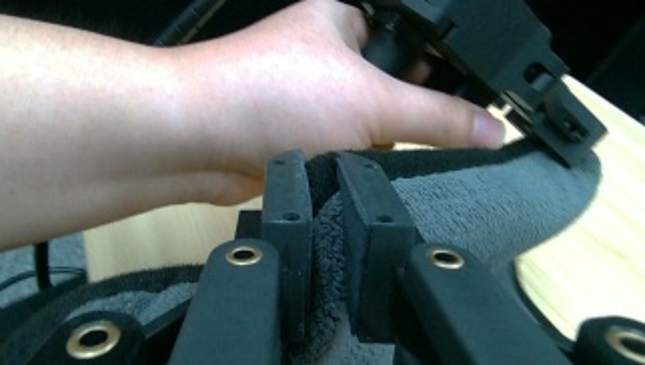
| point column 321, row 137 depth value | 16 centimetres. |
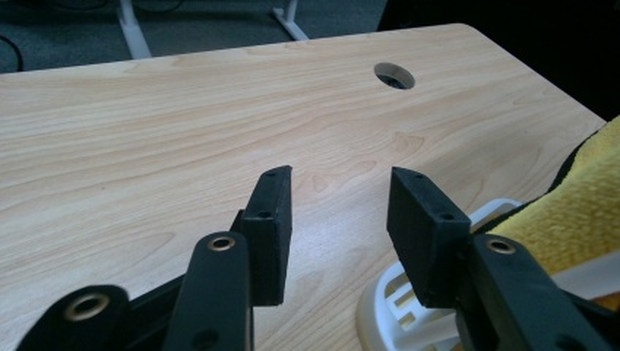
| point column 380, row 59 depth value | 38 centimetres. |
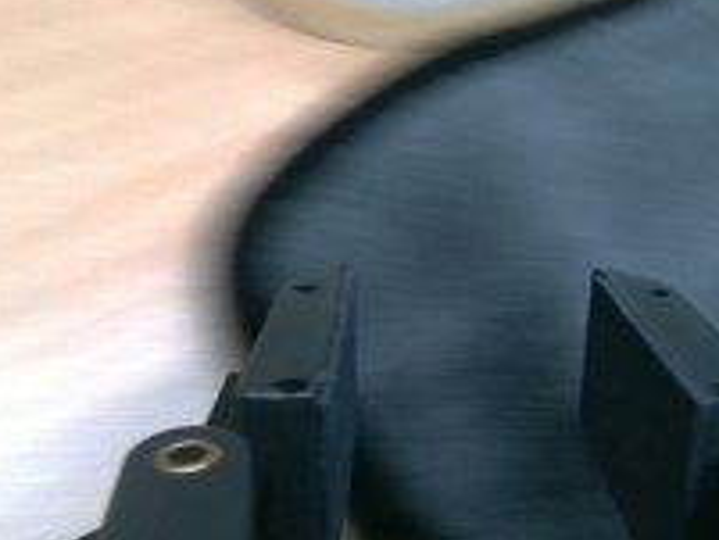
| point column 230, row 305 depth value | 13 centimetres. |
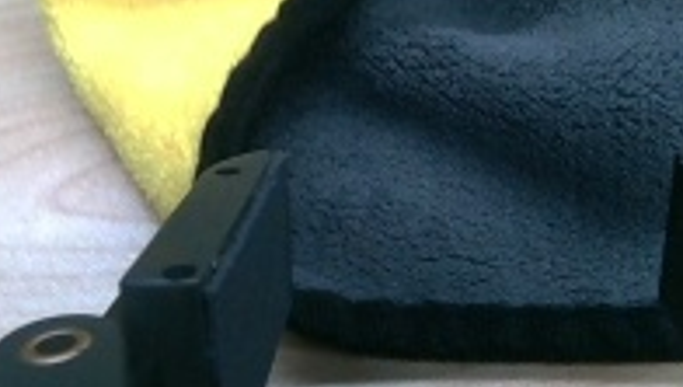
| point column 559, row 71 depth value | 13 centimetres. |
